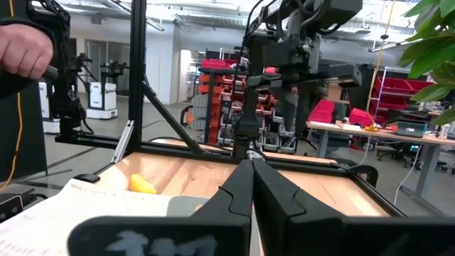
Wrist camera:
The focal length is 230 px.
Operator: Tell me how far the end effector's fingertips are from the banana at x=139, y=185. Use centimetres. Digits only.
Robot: 43.4
